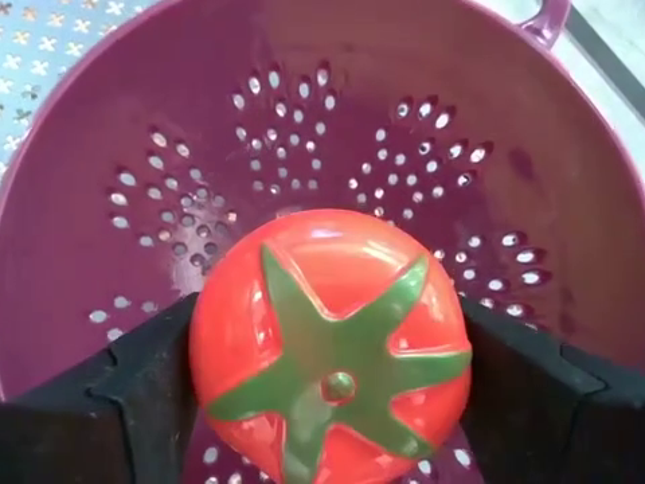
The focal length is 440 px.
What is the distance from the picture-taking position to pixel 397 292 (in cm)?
7.9

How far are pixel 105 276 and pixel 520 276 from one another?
0.119 meters

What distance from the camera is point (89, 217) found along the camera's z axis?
0.370 feet

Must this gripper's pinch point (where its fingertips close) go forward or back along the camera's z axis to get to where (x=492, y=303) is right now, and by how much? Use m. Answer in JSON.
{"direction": "forward", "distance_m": 0.026}

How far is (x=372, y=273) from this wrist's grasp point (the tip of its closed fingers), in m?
0.033

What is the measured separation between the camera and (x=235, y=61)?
0.401 ft

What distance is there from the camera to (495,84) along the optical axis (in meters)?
0.120

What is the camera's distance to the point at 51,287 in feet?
0.337

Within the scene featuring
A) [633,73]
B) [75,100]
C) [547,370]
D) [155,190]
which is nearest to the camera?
[547,370]

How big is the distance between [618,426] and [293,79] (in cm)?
11.4

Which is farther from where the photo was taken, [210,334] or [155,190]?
[155,190]

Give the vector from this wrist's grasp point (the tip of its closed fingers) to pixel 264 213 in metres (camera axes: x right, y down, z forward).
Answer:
(-0.023, -0.028, 0.043)

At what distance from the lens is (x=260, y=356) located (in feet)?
0.255

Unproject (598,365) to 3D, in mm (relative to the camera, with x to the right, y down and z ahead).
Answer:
(43, 19, 71)

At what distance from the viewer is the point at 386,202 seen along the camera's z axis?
15.2 centimetres

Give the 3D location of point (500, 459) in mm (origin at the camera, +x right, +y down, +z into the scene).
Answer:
(32, 39, 81)

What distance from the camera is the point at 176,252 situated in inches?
5.50

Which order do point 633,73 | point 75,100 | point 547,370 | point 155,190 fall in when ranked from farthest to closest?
point 633,73
point 155,190
point 75,100
point 547,370

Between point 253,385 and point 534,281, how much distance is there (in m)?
0.089

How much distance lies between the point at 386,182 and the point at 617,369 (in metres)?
0.092

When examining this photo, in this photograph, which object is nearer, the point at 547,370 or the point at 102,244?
the point at 547,370

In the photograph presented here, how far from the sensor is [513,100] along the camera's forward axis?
0.120m

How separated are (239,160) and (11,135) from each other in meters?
0.097

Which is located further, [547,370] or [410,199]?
[410,199]

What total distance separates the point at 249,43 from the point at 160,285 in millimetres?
76

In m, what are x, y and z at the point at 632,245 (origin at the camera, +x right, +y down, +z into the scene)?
(0.074, 0.001, 0.110)

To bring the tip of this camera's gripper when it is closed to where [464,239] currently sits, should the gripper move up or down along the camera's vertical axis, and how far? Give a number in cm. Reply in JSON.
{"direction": "up", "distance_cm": 1.9}
